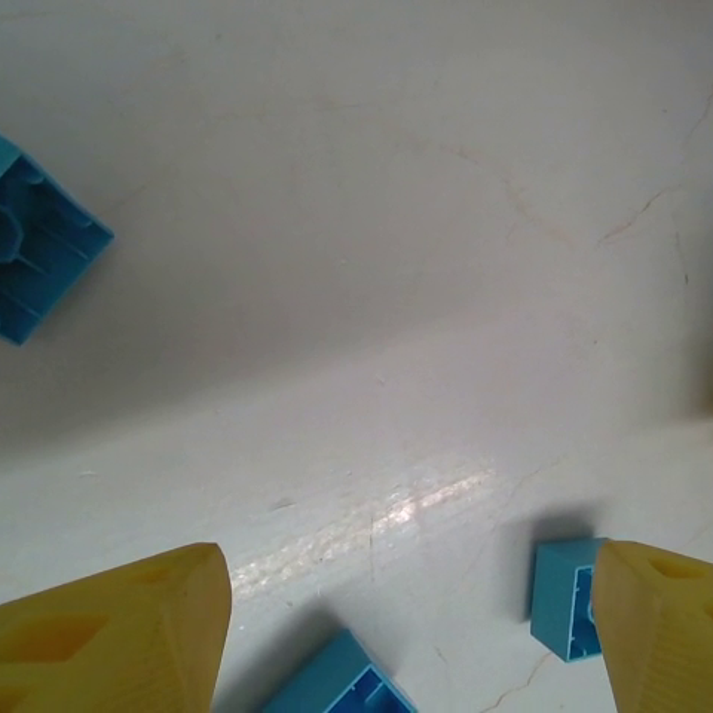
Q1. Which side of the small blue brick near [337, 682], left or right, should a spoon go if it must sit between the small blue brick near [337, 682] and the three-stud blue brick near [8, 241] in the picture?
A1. left

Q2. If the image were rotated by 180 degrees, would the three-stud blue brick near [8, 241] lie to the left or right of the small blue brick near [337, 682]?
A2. right

